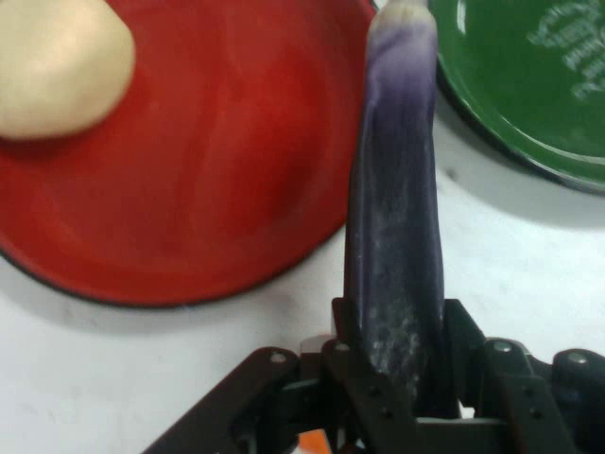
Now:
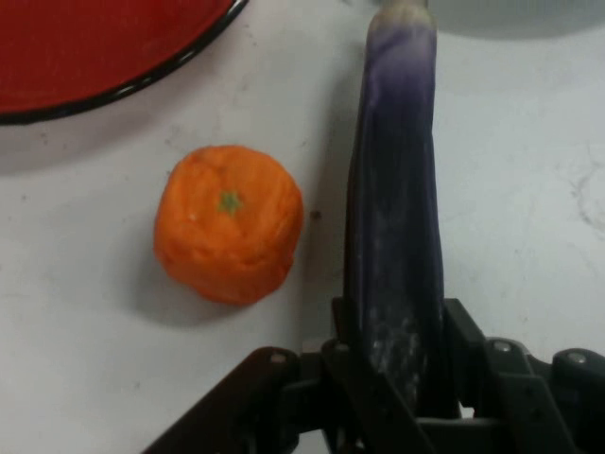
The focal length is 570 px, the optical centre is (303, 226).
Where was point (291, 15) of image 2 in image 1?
hidden
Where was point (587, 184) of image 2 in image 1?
out of view
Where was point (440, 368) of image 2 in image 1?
moved
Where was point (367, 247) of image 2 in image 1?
moved
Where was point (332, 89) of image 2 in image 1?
hidden
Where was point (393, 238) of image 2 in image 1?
moved
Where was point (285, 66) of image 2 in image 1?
hidden
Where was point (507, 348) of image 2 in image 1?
on the gripper
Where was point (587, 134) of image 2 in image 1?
out of view
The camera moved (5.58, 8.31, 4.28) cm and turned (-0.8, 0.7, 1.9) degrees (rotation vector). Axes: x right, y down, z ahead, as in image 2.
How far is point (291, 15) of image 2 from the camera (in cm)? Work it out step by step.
In image 1: hidden, so can't triangulate
Depth ≈ 28.3 cm
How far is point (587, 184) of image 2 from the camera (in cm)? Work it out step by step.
In image 1: out of view, so can't triangulate
Depth ≈ 25.9 cm
